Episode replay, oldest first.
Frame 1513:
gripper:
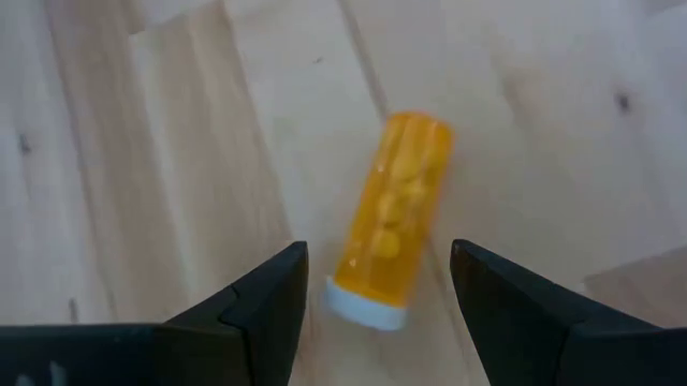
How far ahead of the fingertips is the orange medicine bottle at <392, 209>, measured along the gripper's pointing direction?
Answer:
0.5 centimetres.
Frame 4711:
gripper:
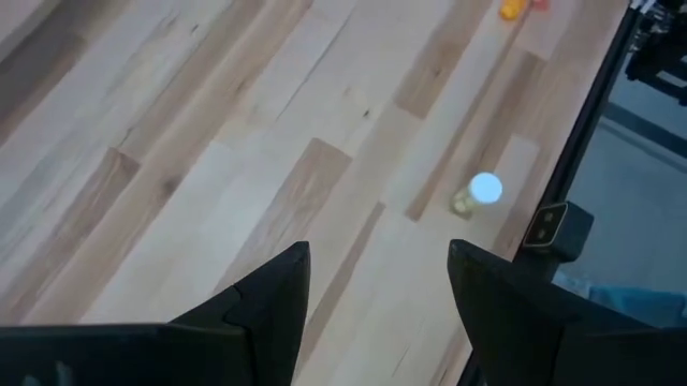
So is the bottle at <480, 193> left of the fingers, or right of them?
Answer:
It's right for the bottle at <480, 193>.
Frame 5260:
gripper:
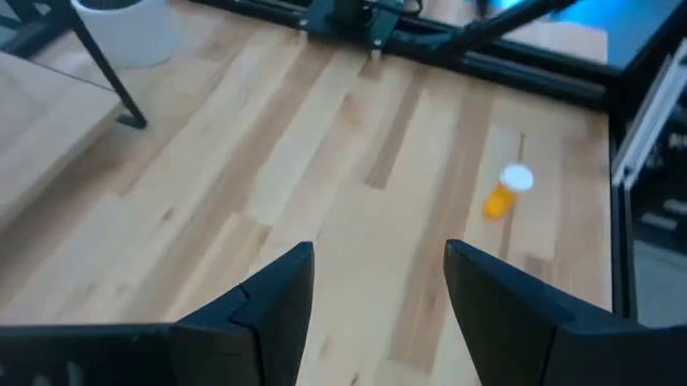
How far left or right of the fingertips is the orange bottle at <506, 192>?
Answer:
Looks like 13.6 centimetres to the right.
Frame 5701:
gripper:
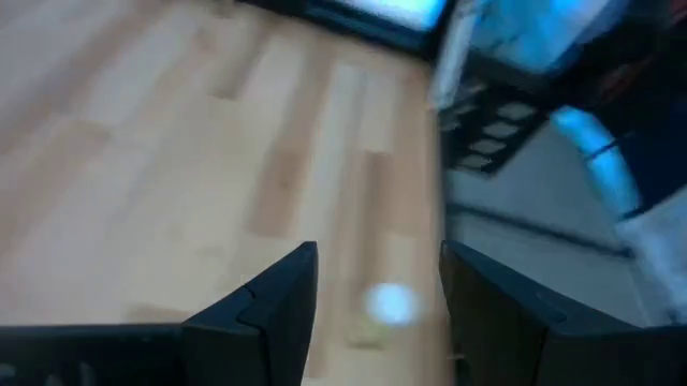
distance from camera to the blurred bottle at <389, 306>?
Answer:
I'd estimate 21.7 centimetres.
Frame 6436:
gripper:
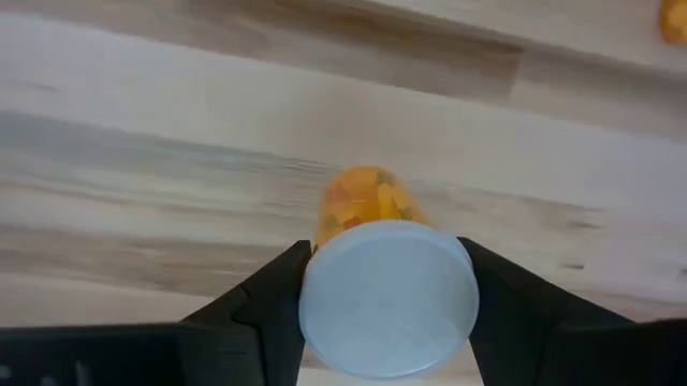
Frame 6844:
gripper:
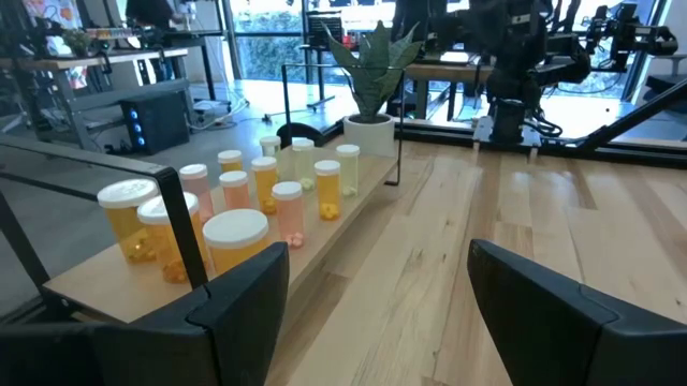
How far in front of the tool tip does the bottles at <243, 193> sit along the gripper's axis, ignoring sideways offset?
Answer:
22.5 centimetres ahead.
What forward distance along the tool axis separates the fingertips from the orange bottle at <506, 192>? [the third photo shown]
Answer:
20.6 centimetres along the approach axis.
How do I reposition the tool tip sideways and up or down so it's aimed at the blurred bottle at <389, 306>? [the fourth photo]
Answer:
Needs 1.6 centimetres to the right and 8.3 centimetres down to point at the blurred bottle at <389, 306>.
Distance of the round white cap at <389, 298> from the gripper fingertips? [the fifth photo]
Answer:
3.0 centimetres, roughly.
